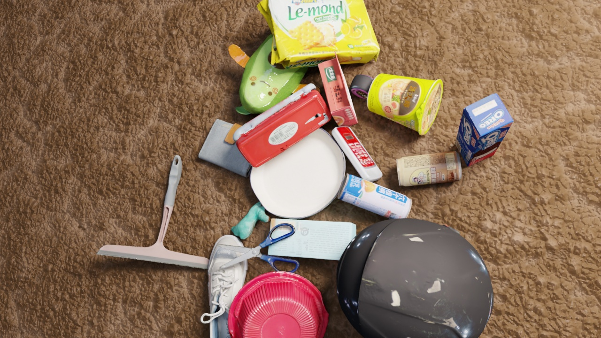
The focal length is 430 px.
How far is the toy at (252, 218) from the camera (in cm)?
91.6
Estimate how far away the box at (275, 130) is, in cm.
89.7
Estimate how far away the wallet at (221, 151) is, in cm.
97.6
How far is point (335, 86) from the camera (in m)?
0.863
